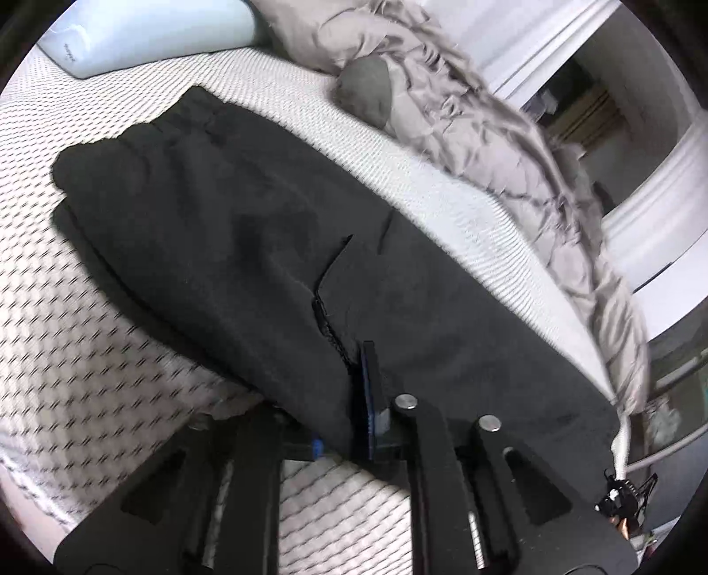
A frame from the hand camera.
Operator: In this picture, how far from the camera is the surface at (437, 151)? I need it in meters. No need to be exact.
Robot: Somewhere near 0.45 meters.
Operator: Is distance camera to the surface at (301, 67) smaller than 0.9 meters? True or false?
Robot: true
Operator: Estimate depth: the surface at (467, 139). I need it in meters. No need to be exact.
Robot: I'd estimate 0.50 meters.
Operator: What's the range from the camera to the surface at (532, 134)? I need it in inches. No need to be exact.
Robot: Roughly 23 inches from the viewpoint.
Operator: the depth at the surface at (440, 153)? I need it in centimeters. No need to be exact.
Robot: Depth: 46 centimeters.
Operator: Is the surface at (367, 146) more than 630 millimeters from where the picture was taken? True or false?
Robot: false
